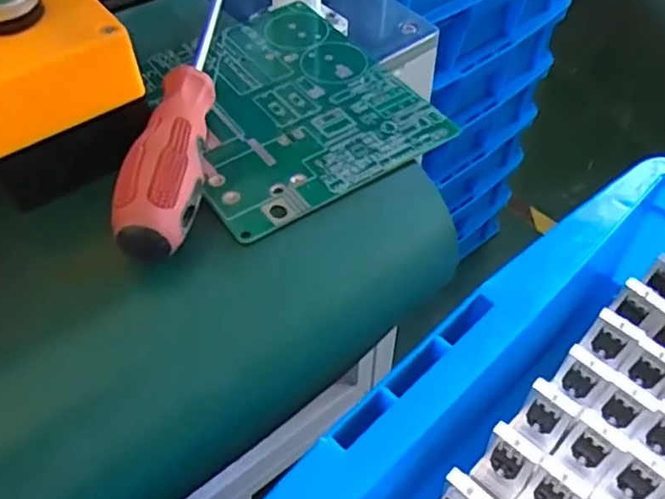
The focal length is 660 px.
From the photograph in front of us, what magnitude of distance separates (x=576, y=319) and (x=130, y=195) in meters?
0.278

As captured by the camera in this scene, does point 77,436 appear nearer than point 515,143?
Yes

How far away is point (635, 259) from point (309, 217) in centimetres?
24.4

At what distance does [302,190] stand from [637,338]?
208 millimetres

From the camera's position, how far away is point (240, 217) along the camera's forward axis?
0.286 metres

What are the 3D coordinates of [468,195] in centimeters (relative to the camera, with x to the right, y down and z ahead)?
(24.9, -9.8, 121.8)

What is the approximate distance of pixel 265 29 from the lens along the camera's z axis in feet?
1.239

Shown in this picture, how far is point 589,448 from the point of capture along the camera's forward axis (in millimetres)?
334

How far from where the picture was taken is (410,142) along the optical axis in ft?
1.040

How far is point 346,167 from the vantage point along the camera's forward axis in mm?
306

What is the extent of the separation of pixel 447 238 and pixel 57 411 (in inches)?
7.36

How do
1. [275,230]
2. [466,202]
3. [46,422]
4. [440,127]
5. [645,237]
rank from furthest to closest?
[466,202]
[645,237]
[440,127]
[275,230]
[46,422]

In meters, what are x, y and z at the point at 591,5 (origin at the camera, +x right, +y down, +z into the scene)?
(0.769, -0.725, 1.986)

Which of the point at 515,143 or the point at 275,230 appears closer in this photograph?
the point at 275,230

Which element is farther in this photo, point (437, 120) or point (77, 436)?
point (437, 120)

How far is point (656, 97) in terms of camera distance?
191.9 centimetres

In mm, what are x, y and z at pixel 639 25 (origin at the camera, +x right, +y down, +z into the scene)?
(852, -621, 1854)

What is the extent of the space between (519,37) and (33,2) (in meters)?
0.851

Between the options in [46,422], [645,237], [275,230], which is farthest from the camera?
[645,237]

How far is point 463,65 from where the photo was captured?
0.927m

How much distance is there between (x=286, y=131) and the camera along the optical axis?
32.2 cm

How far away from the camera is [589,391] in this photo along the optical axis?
1.198 feet

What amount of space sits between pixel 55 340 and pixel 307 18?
0.229 meters
